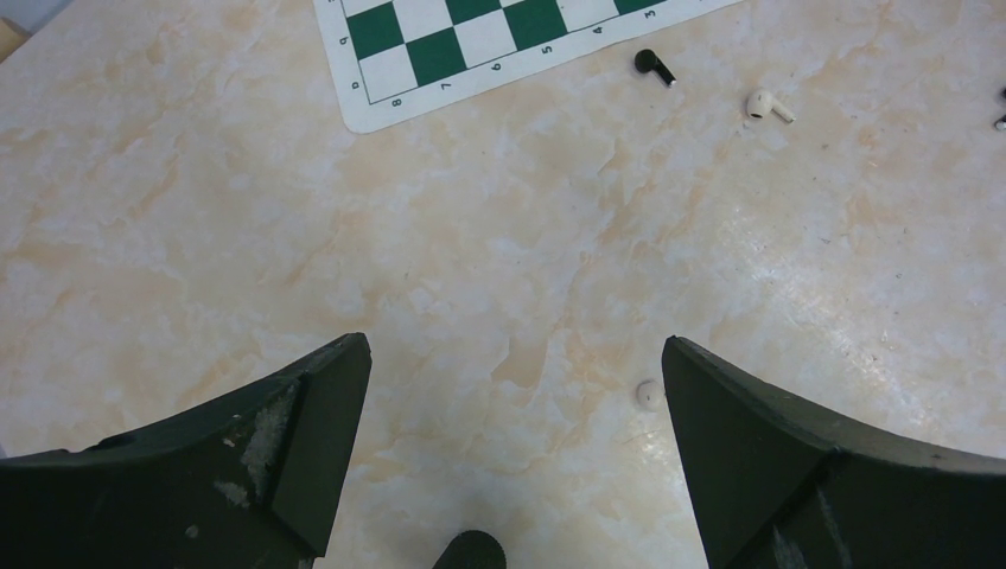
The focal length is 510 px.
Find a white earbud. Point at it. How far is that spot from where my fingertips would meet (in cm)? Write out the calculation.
Where the fingertips would meet: pixel (511, 351), depth ≈ 14.9 cm
White earbud: pixel (763, 103), depth ≈ 32.1 cm
Ahead = object depth − fingertip depth = 32.1 − 14.9 = 17.2 cm
Right of the fingertips ≈ 15.9 cm
Down from the fingertips ≈ -13.3 cm
Distance = √(ahead² + right² + down²) = √(17.2² + 15.9² + (-13.3)²) = 26.9 cm
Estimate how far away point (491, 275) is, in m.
0.338
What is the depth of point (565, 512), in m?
0.312
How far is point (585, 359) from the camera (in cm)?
32.4
